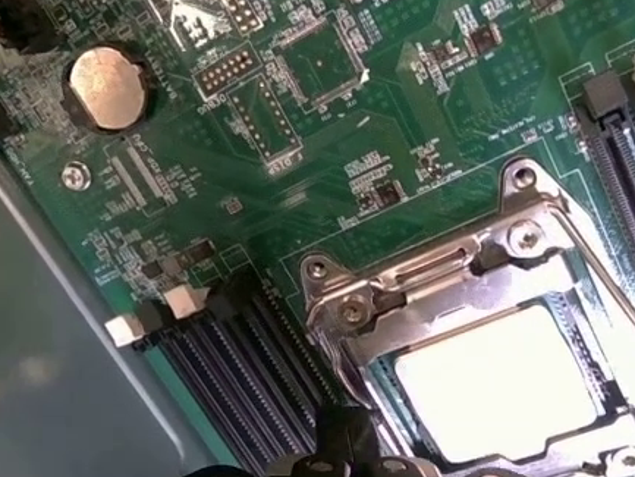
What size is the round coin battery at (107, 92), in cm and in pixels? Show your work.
True span ≈ 2.1 cm
Endpoints: (107, 47), (107, 132)
Span in the image = 132 − 47 = 85 px
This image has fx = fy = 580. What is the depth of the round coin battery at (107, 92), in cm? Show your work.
Distance = focal length × true span ÷ span in the image = 580 × 2.1 ÷ 85 = 14.3 cm
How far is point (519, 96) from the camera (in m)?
0.13
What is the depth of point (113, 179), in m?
0.16
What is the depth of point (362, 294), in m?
0.15
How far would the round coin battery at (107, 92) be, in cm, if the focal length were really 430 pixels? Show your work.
Distance = focal length × true span ÷ span in the image = 430 × 2.1 ÷ 85 = 10.6 cm
